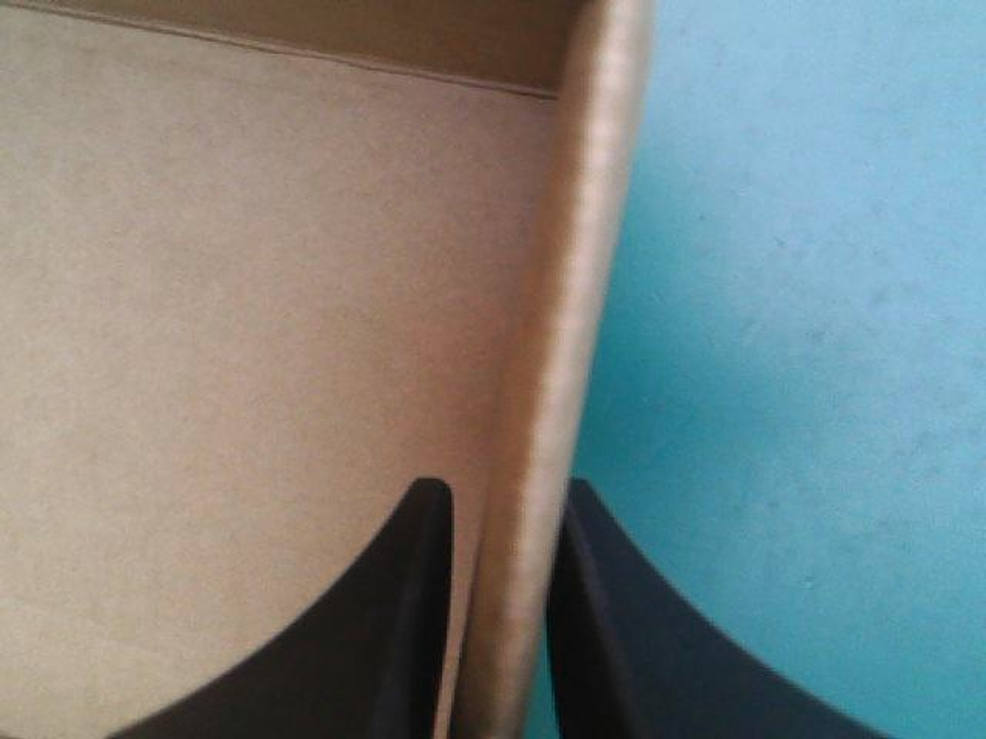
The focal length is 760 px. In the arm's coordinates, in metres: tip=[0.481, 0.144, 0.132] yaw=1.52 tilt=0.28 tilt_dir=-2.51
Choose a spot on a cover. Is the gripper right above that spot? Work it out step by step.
Cover: at (339, 339)
Spot straight below the gripper: (499, 533)
Error right in the image ~ -0.038 m
Error up in the image ~ 0.025 m
Image right, in the arm's axes = (cos(yaw), sin(yaw)) = (cos(1.52), sin(1.52)) = (0.051, 0.999)
Image up, in the arm's axes = (-sin(yaw), cos(yaw)) = (-0.999, 0.051)
Move = error right * image right + error up * image up = -0.038 * (0.051, 0.999) + 0.025 * (-0.999, 0.051) = (-0.027, -0.037) m
Goal = tip + move = (0.481, 0.144) + (-0.027, -0.037) = (0.454, 0.107) m
Distance to move = sqrt((-0.027)**2 + (-0.037)**2) = 0.046 m
Lined up (within 0.02 m)? 0.046 >= 0.02, so no
